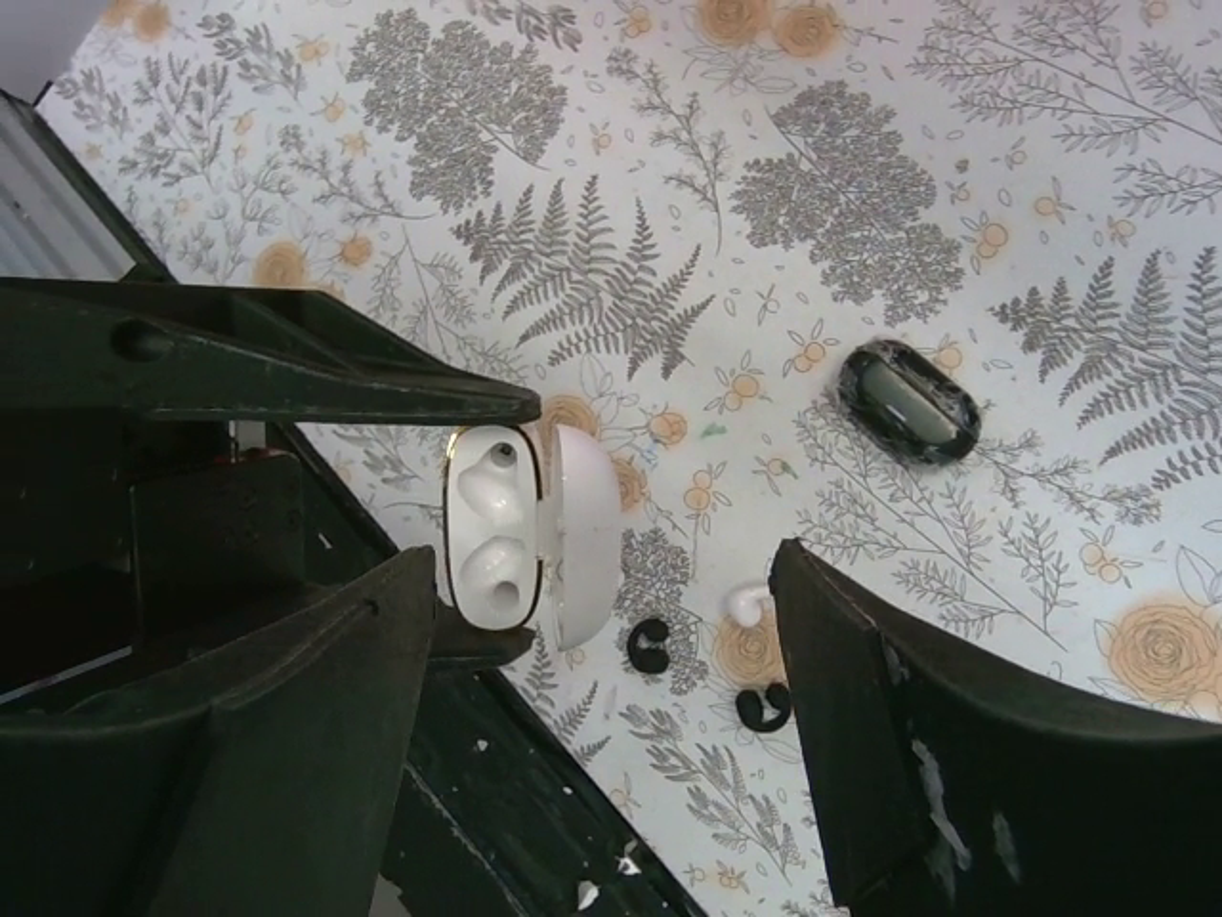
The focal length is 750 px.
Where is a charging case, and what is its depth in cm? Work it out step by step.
Pixel: (531, 549)
Edge pixels: (445, 538), (619, 538)
Size in the image = 619 - 445 = 174 px
Real size ≈ 4.1 cm
Depth = focal length × real size / size in the image = 750 × 4.1 / 174 = 17.7 cm
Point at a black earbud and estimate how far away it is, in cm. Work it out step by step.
Pixel: (646, 639)
Edge pixels: (648, 619), (648, 673)
Size in the image = 673 - 619 = 54 px
Real size ≈ 2.6 cm
Depth = focal length × real size / size in the image = 750 × 2.6 / 54 = 36.1 cm
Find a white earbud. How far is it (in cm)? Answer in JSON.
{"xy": [745, 602], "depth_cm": 35.6}
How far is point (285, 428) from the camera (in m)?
0.46
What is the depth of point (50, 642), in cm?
17.1
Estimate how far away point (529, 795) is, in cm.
39.4
